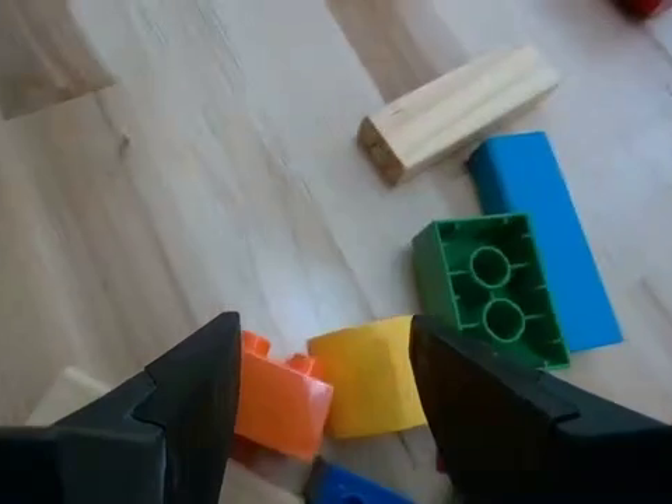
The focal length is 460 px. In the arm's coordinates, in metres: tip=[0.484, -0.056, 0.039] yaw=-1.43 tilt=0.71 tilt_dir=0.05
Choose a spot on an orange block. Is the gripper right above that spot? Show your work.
Orange block: at (286, 396)
Spot straight below the gripper: (314, 346)
Gap right in the image ≈ -0.009 m
Gap up in the image ≈ -0.015 m
Image right, in the arm's axes = (cos(yaw), sin(yaw)) = (cos(-1.43), sin(-1.43)) = (0.140, -0.990)
Image up, in the arm's axes = (-sin(yaw), cos(yaw)) = (0.990, 0.140)
Move = gap right × image right + gap up × image up = -0.009 × (0.140, -0.990) + (-0.015) × (0.990, 0.140) = (-0.016, 0.007) m
Goal = tip + move = (0.484, -0.056) + (-0.016, 0.007) = (0.468, -0.049) m
Length of the move = √((-0.016)² + 0.007²) = 0.017 m
Lined up (within 0.02 m)? 0.017 < 0.02, so yes
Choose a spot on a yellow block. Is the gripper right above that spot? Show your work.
Yellow block: at (360, 354)
Spot straight below the gripper: (314, 346)
Gap right in the image ≈ 0.013 m
Gap up in the image ≈ -0.004 m
Image right, in the arm's axes = (cos(yaw), sin(yaw)) = (cos(-1.43), sin(-1.43)) = (0.140, -0.990)
Image up, in the arm's axes = (-sin(yaw), cos(yaw)) = (0.990, 0.140)
Move = gap right × image right + gap up × image up = 0.013 × (0.140, -0.990) + (-0.004) × (0.990, 0.140) = (-0.002, -0.013) m
Goal = tip + move = (0.484, -0.056) + (-0.002, -0.013) = (0.482, -0.069) m
Length of the move = √((-0.002)² + (-0.013)²) = 0.013 m
Lined up (within 0.02 m)? 0.013 < 0.02, so yes
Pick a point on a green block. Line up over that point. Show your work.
Green block: at (479, 268)
Spot straight below the gripper: (314, 346)
Gap right in the image ≈ 0.052 m
Gap up in the image ≈ 0.024 m
Image right, in the arm's axes = (cos(yaw), sin(yaw)) = (cos(-1.43), sin(-1.43)) = (0.140, -0.990)
Image up, in the arm's axes = (-sin(yaw), cos(yaw)) = (0.990, 0.140)
Move = gap right × image right + gap up × image up = 0.052 × (0.140, -0.990) + 0.024 × (0.990, 0.140) = (0.031, -0.048) m
Goal = tip + move = (0.484, -0.056) + (0.031, -0.048) = (0.515, -0.104) m
Length of the move = √(0.031² + (-0.048)²) = 0.057 m
Already lined up (within 0.02 m)? 0.057 ≥ 0.02, so no
